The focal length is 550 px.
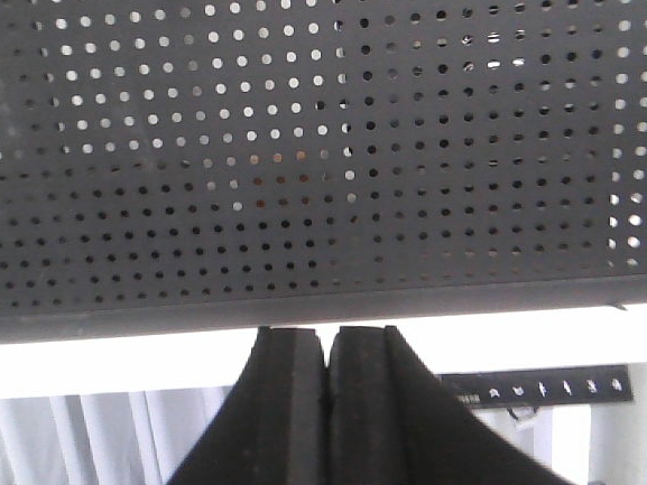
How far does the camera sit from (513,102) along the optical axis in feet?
1.15

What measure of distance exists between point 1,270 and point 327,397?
0.39 metres

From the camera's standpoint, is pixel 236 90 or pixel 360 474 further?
pixel 236 90

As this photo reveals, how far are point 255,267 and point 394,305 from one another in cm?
10.4

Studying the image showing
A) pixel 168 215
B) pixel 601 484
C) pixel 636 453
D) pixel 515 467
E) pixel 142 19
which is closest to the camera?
pixel 515 467

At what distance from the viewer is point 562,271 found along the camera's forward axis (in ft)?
1.28

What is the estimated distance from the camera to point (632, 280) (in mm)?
390

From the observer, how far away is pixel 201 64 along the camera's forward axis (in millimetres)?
351

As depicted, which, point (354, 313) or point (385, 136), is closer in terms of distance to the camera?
point (385, 136)

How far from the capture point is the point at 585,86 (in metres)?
0.35

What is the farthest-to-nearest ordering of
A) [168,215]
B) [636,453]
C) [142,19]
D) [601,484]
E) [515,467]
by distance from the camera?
[601,484]
[636,453]
[168,215]
[142,19]
[515,467]

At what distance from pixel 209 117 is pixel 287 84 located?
56mm

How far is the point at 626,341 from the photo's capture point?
0.38 metres

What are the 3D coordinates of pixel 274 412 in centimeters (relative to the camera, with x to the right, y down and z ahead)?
(-0.7, 2.5, 8.4)

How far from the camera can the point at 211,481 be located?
6.9 centimetres

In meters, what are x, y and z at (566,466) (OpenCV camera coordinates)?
(0.306, 0.282, 0.715)

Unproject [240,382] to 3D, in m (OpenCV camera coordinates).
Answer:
(-0.014, 0.023, 0.094)

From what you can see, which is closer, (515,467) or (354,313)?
(515,467)

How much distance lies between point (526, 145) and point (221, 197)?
20.6 cm

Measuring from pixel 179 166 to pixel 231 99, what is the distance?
0.192 feet

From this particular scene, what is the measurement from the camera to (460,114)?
0.35 metres

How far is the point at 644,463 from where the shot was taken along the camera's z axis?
1193 mm

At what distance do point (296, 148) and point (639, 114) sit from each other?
0.722 ft
